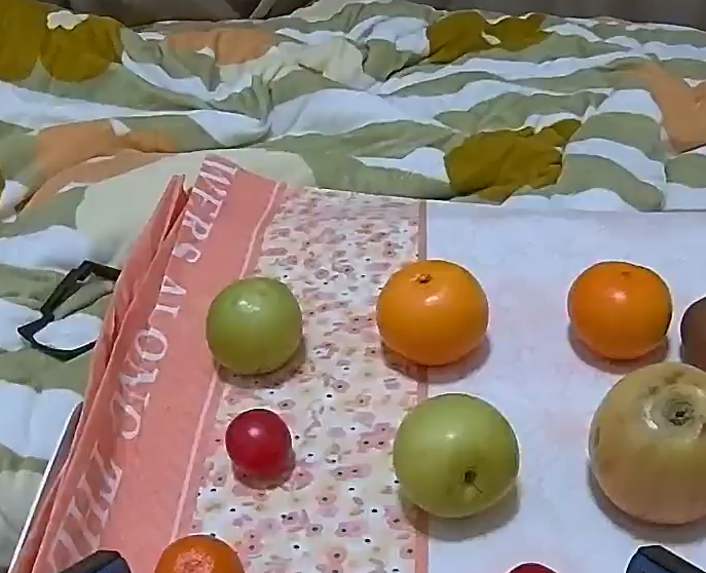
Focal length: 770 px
**Question:** The spot at pixel (611, 66) and the green apple at (457, 455): which of them is farther from the lens? Reply in plain English.
**Answer:** Comparing the spot at pixel (611, 66) with the green apple at (457, 455), the object at greater depth is the spot at pixel (611, 66).

**Question:** Calculate the distance from the green apple at (457, 455) to the large yellowish pear at (668, 442). Report lengths in meters. Reply in plain English.
**Answer:** As the crow flies, the green apple at (457, 455) to the large yellowish pear at (668, 442) is 0.09 m.

**Question:** Please tell me the depth of the large yellowish pear at (668, 442) as seen from the camera. Report lengths in meters. Reply in plain English.
**Answer:** Judging by eye, the large yellowish pear at (668, 442) is 0.29 m from the camera.

**Question:** Report the depth value at the spot at pixel (198, 81). Report lengths in meters. Reply in plain English.
**Answer:** The distance from the camera to the spot at pixel (198, 81) is 1.11 m.

